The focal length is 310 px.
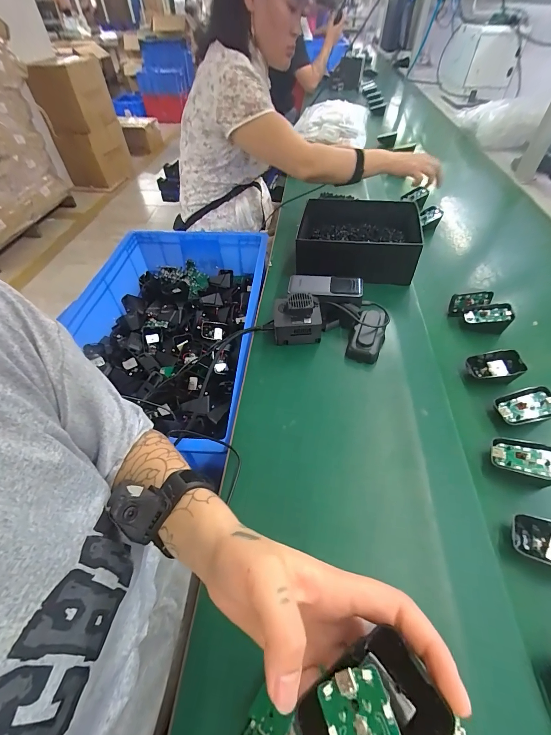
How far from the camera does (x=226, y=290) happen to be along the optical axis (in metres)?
0.845

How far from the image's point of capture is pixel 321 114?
115.1 centimetres

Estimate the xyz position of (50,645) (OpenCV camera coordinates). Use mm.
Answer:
(-136, 168, 185)

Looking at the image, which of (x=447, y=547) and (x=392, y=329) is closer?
(x=447, y=547)

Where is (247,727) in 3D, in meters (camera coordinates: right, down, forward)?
(-0.022, 0.290, 0.247)

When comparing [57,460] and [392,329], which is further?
[392,329]

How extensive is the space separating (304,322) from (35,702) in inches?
17.74

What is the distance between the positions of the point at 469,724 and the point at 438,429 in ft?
0.913

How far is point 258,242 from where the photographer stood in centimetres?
85.8

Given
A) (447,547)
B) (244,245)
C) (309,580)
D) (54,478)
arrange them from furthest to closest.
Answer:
1. (244,245)
2. (447,547)
3. (54,478)
4. (309,580)

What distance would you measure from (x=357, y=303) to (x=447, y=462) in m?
0.279

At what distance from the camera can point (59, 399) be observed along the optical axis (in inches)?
8.88

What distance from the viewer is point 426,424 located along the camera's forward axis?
410 millimetres

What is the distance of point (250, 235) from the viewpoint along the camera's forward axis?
850 millimetres

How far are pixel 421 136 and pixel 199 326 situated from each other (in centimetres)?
183.8

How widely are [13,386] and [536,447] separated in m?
0.510

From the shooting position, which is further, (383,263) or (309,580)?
(383,263)

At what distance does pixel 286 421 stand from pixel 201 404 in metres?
0.244

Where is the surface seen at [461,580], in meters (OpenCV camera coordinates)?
(0.206, 0.236, 0.339)

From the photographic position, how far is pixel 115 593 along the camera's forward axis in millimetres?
237

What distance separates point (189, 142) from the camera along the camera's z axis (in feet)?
2.752

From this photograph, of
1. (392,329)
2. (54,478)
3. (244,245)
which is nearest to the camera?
(54,478)

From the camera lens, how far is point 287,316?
19.85 inches
